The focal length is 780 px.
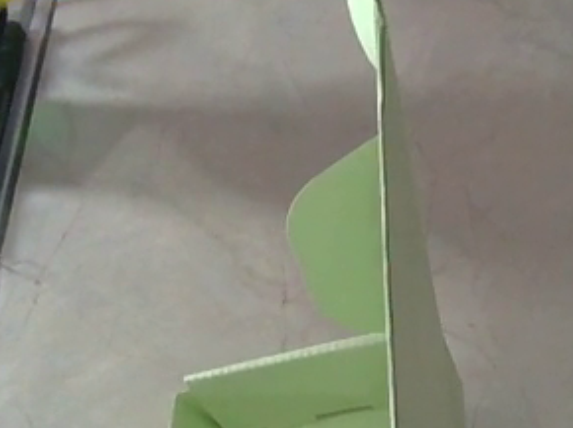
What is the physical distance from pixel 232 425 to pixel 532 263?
15.2 centimetres

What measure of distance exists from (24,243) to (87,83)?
126mm

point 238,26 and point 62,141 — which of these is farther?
point 238,26

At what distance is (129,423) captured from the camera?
34.9 centimetres

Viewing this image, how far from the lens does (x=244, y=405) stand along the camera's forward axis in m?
0.301

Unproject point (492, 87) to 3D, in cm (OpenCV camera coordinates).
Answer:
(11.6, -7.1, 42.6)

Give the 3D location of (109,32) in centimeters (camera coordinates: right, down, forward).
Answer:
(-11.7, -12.2, 54.4)

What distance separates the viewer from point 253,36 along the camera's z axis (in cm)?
50.6

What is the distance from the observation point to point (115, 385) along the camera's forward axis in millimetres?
363

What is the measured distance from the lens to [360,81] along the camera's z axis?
45.5 cm

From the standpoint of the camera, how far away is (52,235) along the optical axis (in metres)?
0.433

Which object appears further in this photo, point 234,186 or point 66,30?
point 66,30

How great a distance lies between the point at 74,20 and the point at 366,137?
0.251 meters

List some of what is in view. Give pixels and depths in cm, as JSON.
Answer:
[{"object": "thin card", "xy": [398, 243], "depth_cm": 13.1}]

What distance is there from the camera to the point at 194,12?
53.7 centimetres

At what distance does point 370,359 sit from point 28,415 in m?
0.172

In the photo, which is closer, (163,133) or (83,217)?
(83,217)

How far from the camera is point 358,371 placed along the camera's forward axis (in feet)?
0.936
